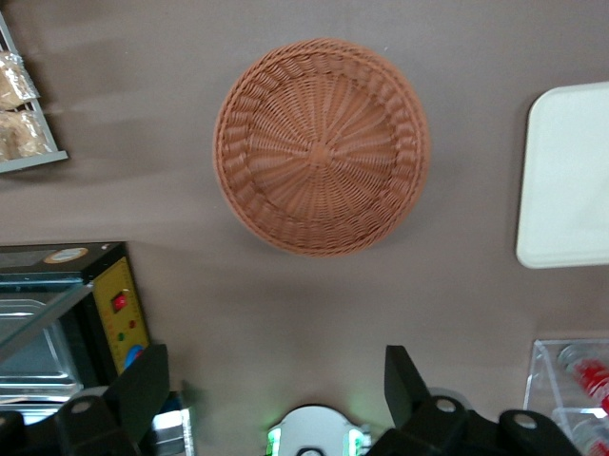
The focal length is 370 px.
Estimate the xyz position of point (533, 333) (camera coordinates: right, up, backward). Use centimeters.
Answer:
(39.0, -17.4, -63.2)

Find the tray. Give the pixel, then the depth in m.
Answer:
(566, 176), 0.533 m

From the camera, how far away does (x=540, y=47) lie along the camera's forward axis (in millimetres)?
482

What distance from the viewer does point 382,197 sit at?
1.804 ft

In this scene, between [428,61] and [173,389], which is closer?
[428,61]

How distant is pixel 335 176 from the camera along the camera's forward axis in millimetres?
555

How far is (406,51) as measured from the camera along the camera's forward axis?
497 millimetres

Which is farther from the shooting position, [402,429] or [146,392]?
[146,392]

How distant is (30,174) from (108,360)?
1.092 feet

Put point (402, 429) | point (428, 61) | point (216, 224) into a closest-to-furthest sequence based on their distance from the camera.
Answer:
point (402, 429) < point (428, 61) < point (216, 224)

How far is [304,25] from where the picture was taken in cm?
49.6

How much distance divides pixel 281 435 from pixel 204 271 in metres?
0.35

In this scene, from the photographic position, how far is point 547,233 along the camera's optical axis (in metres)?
0.57

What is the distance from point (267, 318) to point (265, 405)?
20.7 centimetres

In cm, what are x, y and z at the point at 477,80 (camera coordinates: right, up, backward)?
(23.3, 20.9, -50.2)

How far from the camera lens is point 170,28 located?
1.681 feet

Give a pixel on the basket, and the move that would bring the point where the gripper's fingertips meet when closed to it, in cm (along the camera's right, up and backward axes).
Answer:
(321, 146), offset (3.3, 17.9, -37.7)

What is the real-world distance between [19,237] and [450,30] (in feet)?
2.53

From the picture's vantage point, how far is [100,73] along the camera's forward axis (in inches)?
21.30
